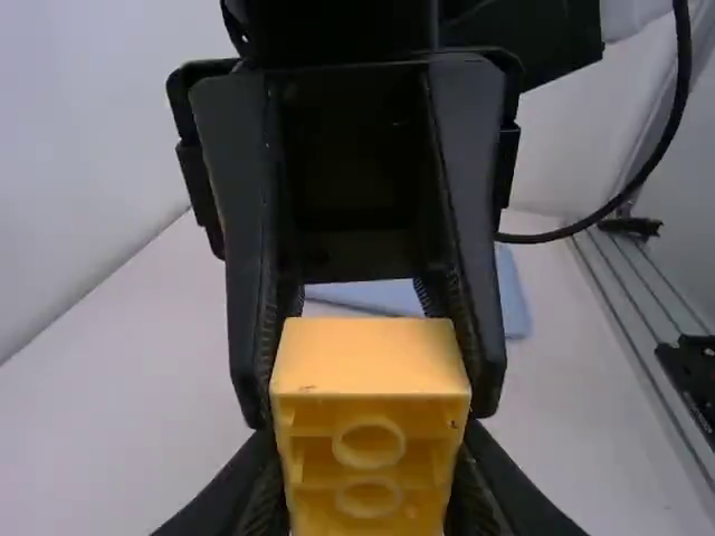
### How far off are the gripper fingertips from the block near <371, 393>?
roughly 3.3 centimetres

